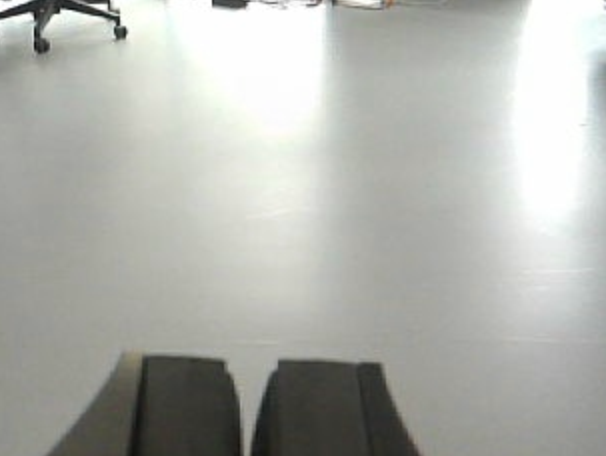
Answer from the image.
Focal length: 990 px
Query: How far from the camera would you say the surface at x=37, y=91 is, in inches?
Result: 139.8 in.
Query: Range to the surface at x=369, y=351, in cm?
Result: 190.5 cm.
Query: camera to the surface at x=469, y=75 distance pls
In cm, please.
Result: 349.1 cm.
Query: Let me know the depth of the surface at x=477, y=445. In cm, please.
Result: 166.2 cm.
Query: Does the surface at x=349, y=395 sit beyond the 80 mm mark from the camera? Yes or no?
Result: Yes.
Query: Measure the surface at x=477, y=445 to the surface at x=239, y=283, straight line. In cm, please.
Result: 70.2 cm.
